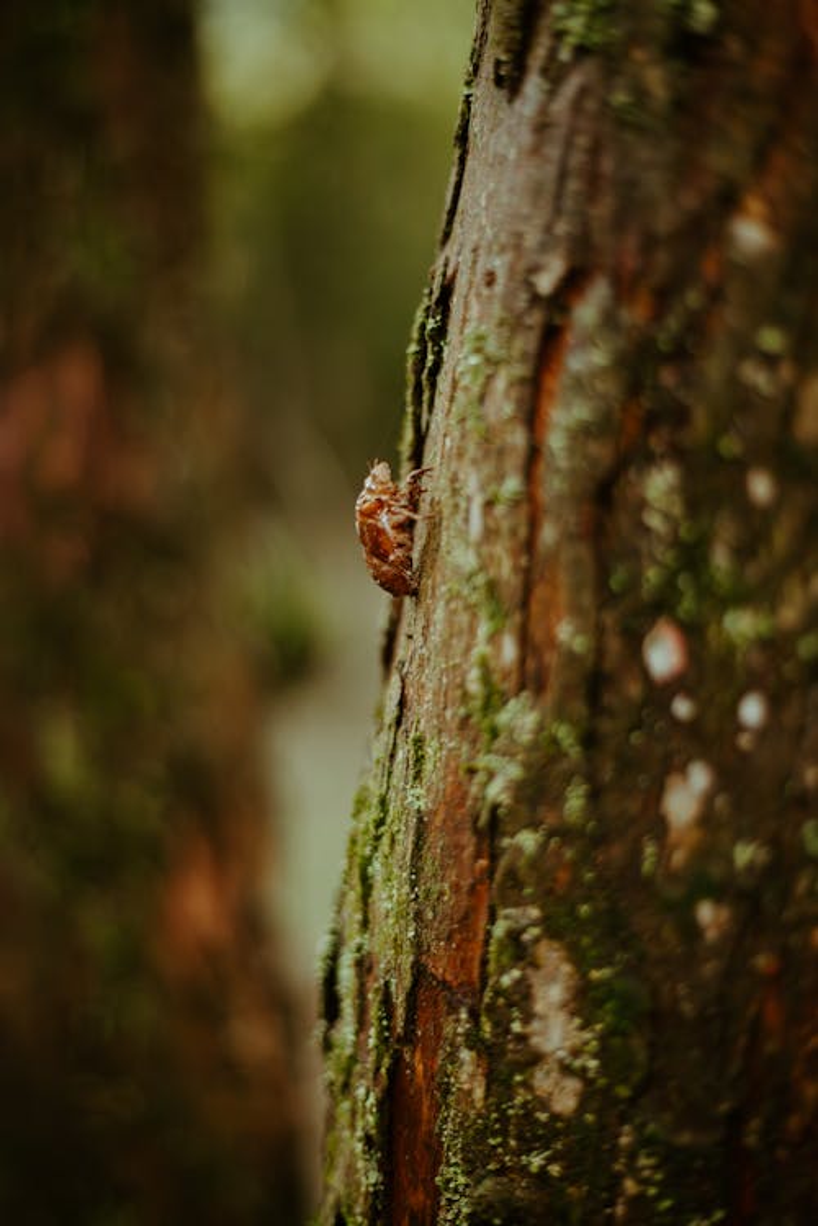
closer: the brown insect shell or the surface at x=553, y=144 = surface at x=553, y=144
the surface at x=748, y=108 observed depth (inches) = 9.1
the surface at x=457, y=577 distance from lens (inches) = 10.5
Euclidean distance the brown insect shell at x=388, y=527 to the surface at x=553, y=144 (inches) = 3.2
